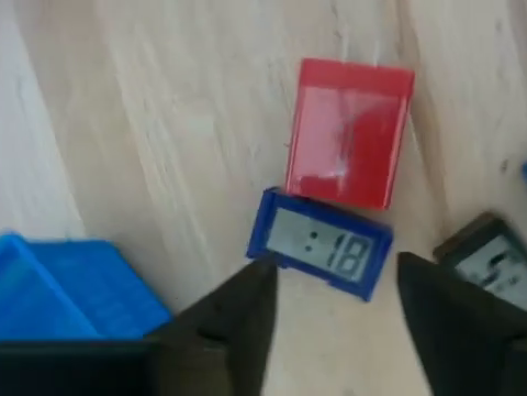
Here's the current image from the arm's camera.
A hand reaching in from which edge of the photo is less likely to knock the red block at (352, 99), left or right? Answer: left
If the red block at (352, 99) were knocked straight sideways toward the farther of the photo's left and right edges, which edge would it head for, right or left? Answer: left
